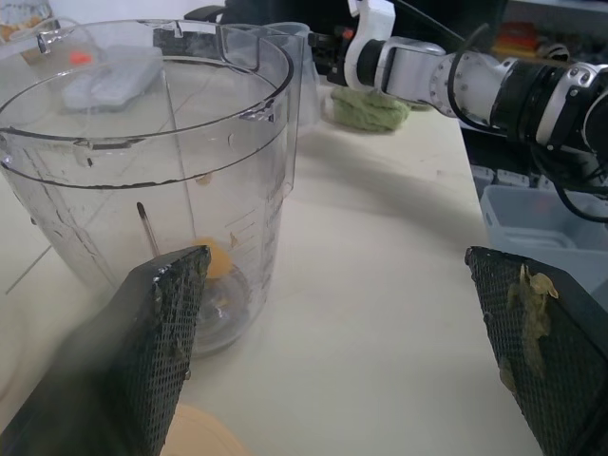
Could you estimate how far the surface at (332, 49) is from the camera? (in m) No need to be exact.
0.41 m
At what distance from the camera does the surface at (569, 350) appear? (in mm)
63 mm
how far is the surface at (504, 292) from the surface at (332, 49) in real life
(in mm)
392 mm
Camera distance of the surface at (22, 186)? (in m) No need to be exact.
0.13 m
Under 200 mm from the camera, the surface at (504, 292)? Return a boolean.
True
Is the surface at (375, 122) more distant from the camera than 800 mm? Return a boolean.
False
